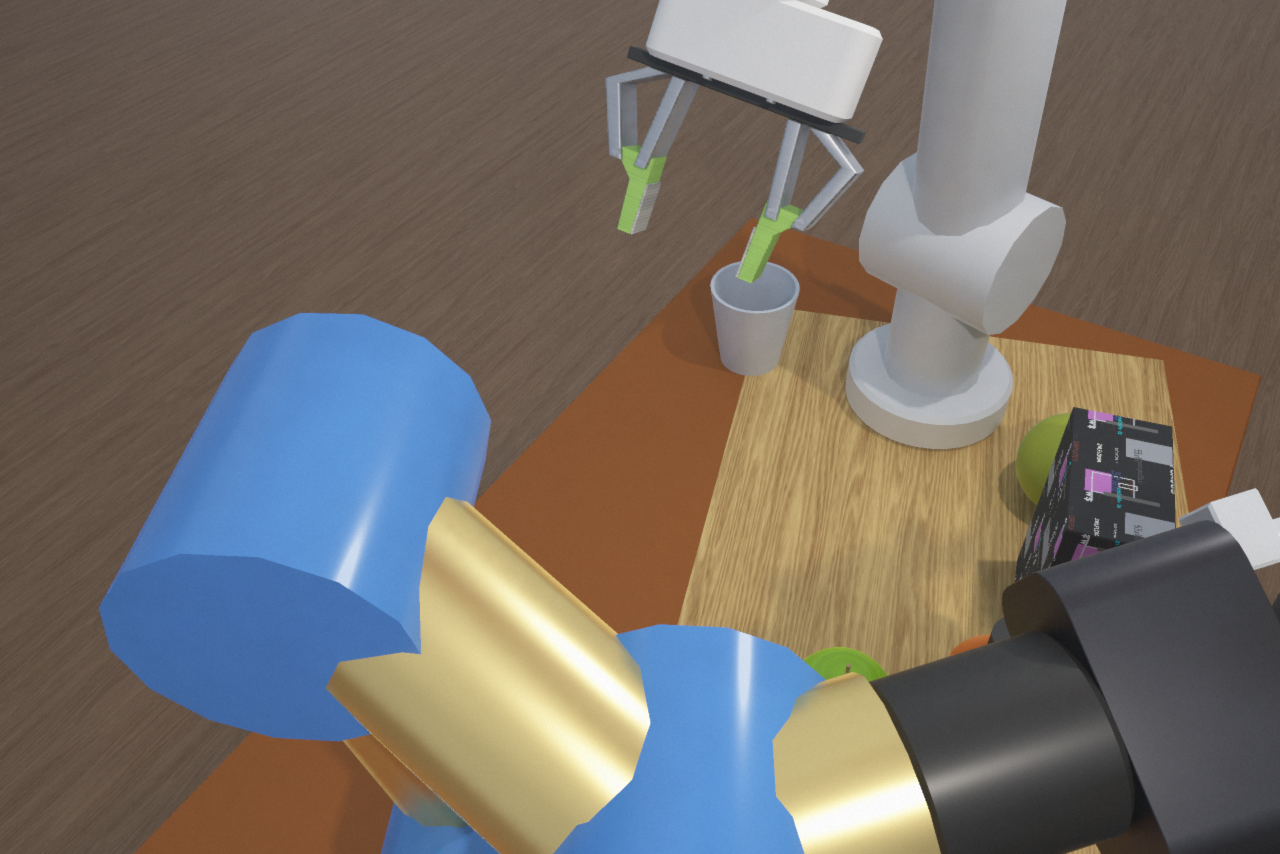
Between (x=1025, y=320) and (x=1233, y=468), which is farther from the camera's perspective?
(x=1025, y=320)

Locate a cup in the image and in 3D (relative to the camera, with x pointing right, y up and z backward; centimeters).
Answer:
(753, 331), at (9.6, 8.1, -88.8)

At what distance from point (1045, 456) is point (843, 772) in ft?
1.745

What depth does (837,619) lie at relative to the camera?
74.3cm

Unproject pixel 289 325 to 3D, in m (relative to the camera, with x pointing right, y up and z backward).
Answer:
(-0.119, 0.034, -0.355)

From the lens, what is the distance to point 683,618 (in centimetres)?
74.6

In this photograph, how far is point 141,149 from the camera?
3113 millimetres

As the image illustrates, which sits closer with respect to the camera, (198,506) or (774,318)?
(198,506)

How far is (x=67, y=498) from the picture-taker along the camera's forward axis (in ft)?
6.887

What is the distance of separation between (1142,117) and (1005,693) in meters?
3.326

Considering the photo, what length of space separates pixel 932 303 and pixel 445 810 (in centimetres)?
54.7

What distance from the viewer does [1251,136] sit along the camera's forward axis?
3.065m

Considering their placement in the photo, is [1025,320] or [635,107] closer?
[635,107]

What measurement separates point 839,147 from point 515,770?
34.0 centimetres

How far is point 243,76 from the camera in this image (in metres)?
3.452

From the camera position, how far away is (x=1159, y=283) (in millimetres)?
2558

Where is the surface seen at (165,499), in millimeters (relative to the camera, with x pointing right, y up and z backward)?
(-140, -21, -309)

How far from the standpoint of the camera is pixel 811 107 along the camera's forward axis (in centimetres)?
50.0
